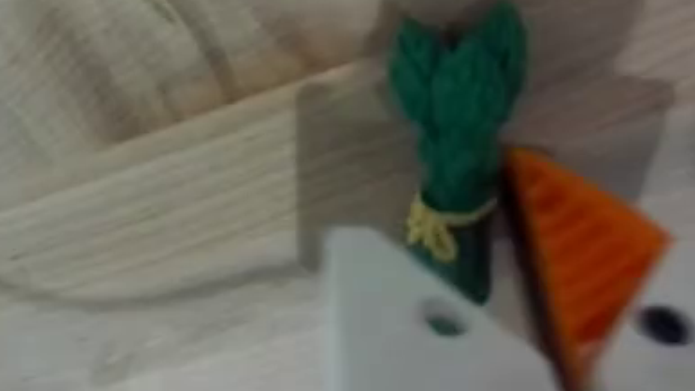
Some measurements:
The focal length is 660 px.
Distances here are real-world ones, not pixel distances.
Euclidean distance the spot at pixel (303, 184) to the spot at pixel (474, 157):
5.1 centimetres
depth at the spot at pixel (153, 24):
17.2 centimetres
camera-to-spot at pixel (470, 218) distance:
19.4 centimetres
